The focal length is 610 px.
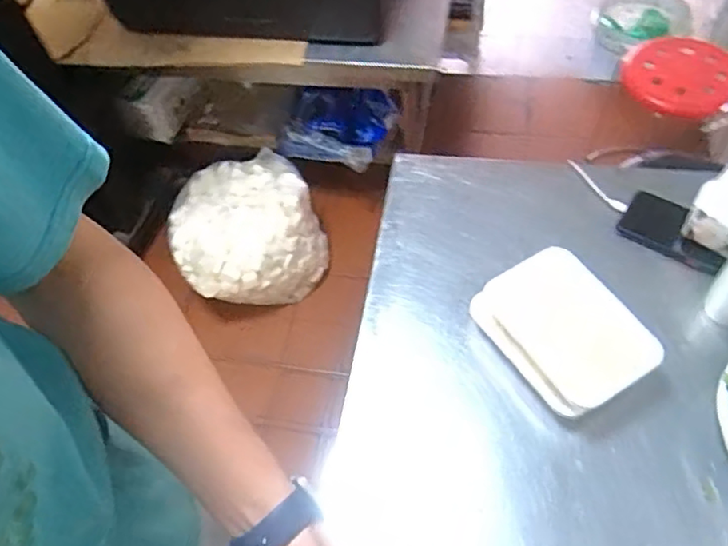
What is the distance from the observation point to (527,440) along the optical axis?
0.609 meters

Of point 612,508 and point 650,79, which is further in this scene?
point 650,79

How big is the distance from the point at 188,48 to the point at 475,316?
1167 millimetres

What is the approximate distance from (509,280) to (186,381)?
389mm

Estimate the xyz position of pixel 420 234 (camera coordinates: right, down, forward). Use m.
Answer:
(0.073, -0.048, 0.780)

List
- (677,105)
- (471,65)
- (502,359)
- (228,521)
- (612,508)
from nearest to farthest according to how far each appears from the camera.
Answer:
(228,521) → (612,508) → (502,359) → (677,105) → (471,65)

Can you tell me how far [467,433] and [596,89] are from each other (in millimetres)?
1819

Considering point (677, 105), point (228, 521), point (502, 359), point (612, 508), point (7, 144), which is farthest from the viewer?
point (677, 105)

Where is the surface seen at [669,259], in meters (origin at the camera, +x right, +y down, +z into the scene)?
(0.369, -0.016, 0.726)

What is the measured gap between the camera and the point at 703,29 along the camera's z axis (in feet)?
6.908

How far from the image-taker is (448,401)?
64.8 centimetres

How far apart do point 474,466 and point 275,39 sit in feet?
3.935

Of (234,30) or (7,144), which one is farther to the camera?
(234,30)

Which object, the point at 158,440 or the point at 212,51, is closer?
the point at 158,440

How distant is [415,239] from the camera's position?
0.775 metres

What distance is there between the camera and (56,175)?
33.7cm

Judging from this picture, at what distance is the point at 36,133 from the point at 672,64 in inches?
61.21

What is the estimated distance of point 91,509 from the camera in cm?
34.2

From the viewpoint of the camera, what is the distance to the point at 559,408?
1.962ft

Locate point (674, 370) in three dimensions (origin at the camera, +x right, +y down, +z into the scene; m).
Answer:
(0.332, 0.104, 0.637)

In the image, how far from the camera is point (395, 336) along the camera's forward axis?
0.694 meters

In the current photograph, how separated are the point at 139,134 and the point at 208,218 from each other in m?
0.489

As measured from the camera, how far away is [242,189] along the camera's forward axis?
5.275ft
